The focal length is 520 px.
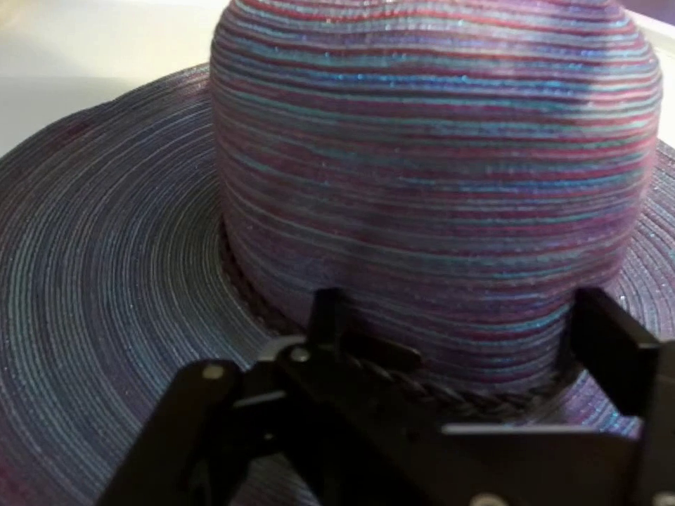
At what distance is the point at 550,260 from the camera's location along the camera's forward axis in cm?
14.0

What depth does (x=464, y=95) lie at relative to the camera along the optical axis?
12.4cm

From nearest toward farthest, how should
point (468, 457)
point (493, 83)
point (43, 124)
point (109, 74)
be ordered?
point (468, 457) → point (493, 83) → point (43, 124) → point (109, 74)

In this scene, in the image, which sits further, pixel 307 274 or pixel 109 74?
pixel 109 74

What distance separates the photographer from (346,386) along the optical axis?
0.327ft

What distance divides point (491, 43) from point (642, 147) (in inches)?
2.00

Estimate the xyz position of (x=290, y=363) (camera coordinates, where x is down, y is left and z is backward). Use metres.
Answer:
(0.025, 0.010, -0.115)

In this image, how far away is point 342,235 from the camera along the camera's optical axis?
0.150m

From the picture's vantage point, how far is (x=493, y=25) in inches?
4.98

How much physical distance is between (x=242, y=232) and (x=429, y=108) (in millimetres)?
80

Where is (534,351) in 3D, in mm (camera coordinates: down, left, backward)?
(29, -59, -152)

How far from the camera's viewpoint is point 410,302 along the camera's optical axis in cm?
15.0

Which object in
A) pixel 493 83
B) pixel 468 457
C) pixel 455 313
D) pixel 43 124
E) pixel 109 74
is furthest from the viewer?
pixel 109 74

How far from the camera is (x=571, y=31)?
130 mm

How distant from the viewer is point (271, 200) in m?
0.157

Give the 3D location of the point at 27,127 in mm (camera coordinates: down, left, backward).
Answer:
(-86, 211, -362)

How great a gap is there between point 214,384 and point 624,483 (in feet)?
0.252

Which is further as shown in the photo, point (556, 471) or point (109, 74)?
point (109, 74)

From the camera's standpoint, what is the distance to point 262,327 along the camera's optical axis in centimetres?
18.8

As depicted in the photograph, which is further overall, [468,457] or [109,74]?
[109,74]

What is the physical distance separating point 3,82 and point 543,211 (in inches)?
17.66

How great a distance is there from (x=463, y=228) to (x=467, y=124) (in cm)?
2.7

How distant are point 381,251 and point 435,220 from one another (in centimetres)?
1.9
